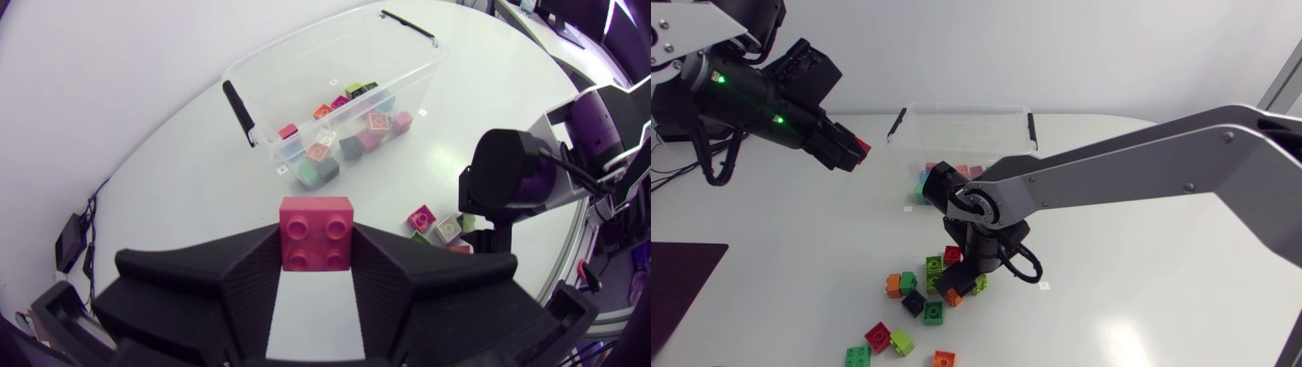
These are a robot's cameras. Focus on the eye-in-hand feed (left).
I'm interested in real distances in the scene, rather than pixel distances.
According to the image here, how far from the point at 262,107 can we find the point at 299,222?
31.5 centimetres

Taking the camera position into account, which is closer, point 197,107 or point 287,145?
point 287,145

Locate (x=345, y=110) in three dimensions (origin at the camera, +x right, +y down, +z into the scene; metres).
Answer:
(0.029, -0.055, 0.223)

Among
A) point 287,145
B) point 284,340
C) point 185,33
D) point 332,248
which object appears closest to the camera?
point 332,248

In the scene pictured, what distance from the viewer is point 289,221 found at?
0.091m

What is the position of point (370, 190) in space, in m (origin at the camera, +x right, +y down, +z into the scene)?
(0.088, 0.038, 0.363)

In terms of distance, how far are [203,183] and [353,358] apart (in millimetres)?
415

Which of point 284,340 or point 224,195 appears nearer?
point 284,340

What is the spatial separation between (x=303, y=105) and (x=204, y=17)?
0.364 metres

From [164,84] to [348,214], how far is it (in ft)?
2.049

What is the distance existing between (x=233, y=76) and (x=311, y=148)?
0.164 meters

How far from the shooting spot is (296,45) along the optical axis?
0.326 m

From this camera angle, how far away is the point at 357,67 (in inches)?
16.25

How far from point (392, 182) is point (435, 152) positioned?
10.2cm

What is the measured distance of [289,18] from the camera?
1.928 feet

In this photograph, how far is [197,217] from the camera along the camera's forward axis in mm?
395

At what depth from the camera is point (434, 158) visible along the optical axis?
36.6 cm

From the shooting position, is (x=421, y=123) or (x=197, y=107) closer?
(x=421, y=123)

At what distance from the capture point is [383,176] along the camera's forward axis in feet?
1.216

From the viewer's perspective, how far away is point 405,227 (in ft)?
1.067

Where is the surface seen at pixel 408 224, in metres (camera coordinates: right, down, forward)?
(0.141, 0.089, 0.325)

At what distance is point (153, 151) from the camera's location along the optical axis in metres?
0.510

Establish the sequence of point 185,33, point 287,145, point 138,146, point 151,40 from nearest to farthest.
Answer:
point 287,145
point 151,40
point 185,33
point 138,146
